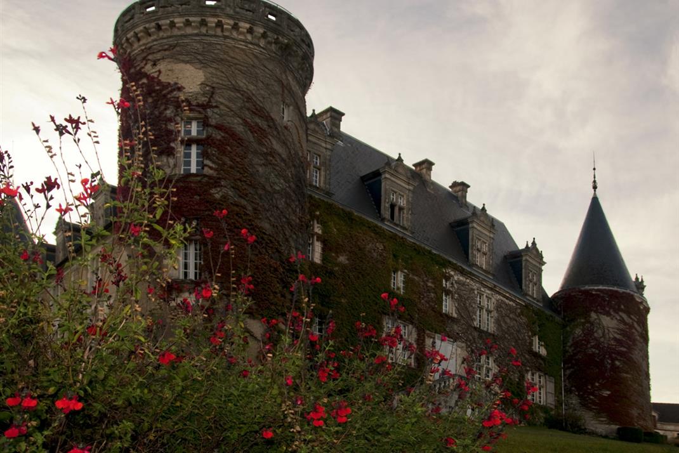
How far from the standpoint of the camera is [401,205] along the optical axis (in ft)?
97.8

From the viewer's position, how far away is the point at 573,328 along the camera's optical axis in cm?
3819

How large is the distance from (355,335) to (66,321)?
1827cm

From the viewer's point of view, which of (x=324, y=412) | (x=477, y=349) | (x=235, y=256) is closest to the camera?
(x=324, y=412)

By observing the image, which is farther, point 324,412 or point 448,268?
point 448,268

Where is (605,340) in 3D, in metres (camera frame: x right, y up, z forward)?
(11.68, -5.00, 37.00)

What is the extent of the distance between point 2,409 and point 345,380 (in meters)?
5.48

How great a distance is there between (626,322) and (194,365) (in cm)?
3207

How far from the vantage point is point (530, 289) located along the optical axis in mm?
37500

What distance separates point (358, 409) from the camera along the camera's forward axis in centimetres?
990

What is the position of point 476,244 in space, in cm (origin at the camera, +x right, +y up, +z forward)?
(551, -73, 3397)

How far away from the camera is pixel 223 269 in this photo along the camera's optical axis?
19266 mm

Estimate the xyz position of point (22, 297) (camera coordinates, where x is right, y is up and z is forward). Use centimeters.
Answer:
(-261, -59, 695)

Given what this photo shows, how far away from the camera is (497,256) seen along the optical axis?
124 feet

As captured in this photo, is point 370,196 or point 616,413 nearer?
point 370,196

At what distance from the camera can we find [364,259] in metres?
26.3

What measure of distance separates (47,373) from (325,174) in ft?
64.9

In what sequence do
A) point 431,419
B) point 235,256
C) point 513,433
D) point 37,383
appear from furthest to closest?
point 513,433 > point 235,256 > point 431,419 > point 37,383

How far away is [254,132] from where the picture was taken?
20859 mm

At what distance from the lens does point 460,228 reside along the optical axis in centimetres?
3438

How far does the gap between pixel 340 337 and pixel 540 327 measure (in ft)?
50.2

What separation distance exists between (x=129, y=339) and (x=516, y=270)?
105 ft

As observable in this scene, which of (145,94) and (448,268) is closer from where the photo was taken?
(145,94)
